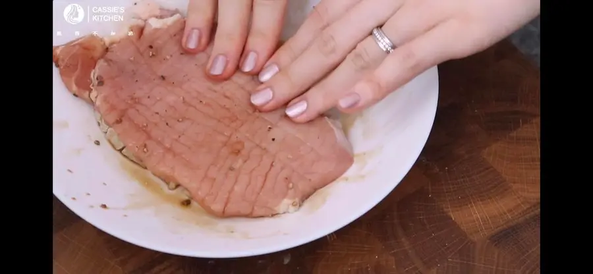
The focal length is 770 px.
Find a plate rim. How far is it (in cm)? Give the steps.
Location: (281, 245)
Endpoints: (94, 226), (423, 147)
Size in the image = √((423 − 94)² + (226 − 147)²) = 338 px
Real size ≈ 19.1 cm
Distance from the camera = focal length × real size ÷ size in the image = 770 × 19.1 ÷ 338 = 43.5 cm
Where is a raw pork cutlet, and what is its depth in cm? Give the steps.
Location: (199, 122)
Endpoints: (54, 49), (323, 186)
Size in the image = √((323 − 54)² + (186 − 49)²) = 302 px
Real size ≈ 19.3 cm
Distance from the camera = focal length × real size ÷ size in the image = 770 × 19.3 ÷ 302 = 49.2 cm
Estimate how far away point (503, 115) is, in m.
0.535
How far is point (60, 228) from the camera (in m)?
0.482
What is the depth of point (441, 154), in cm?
51.9
